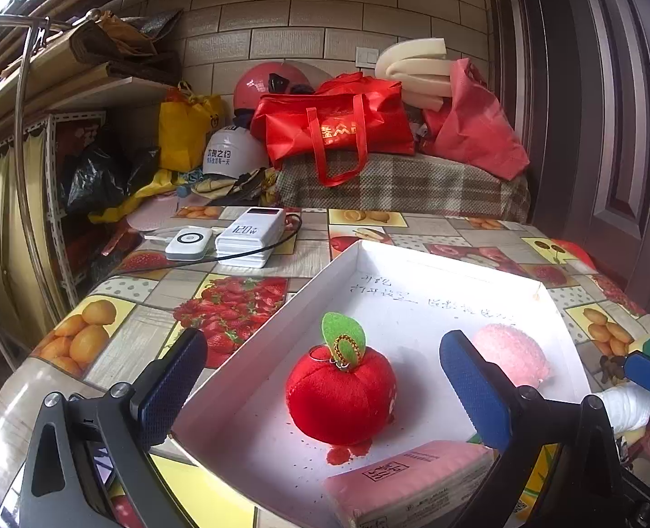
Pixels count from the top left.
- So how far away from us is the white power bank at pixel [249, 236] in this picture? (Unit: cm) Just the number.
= 35.6
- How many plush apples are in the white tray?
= There is one plush apple in the white tray.
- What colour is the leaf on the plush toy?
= The leaf is green.
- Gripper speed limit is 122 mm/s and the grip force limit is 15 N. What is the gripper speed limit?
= The gripper speed limit is 122 mm/s.
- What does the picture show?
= A two-jawed gripper reaches toward a white box lid holding a red plush apple, a fluffy pink ball and a pink package, on a table with a fruit-patterned cloth and bags piled behind it.
